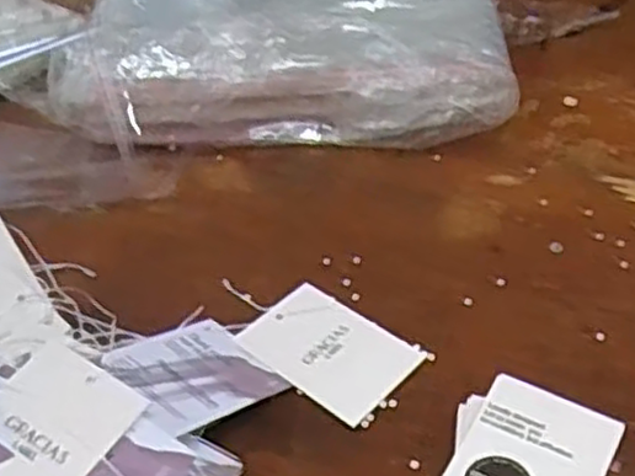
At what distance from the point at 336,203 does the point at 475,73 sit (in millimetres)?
126

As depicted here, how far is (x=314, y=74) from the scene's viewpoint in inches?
23.49

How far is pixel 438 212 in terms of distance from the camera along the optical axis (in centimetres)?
54.7

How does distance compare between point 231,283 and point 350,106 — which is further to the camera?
point 350,106

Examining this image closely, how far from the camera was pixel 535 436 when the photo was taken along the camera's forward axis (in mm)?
386

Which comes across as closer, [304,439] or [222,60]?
[304,439]

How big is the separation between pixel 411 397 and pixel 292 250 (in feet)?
0.441

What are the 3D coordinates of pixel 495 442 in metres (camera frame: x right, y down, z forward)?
(0.080, 0.092, 0.385)

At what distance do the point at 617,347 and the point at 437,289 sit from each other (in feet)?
0.341

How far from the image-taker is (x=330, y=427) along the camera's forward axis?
1.429 feet

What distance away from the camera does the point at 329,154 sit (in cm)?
60.4

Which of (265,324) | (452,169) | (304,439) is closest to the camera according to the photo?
(304,439)

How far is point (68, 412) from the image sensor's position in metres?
0.391

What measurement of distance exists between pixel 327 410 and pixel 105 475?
0.388 ft

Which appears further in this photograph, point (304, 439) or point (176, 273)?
point (176, 273)

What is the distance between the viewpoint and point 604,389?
1.431ft

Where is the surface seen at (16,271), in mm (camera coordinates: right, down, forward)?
(-161, 18, 470)

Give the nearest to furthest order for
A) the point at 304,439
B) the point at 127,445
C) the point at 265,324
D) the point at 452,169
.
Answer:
the point at 127,445, the point at 304,439, the point at 265,324, the point at 452,169

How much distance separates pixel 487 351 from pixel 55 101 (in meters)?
0.341

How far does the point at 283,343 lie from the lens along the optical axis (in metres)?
0.478

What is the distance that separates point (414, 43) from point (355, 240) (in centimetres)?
15.0

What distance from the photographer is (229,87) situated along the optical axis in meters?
0.593

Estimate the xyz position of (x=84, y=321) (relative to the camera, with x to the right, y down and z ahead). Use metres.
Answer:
(-0.129, 0.046, 0.482)
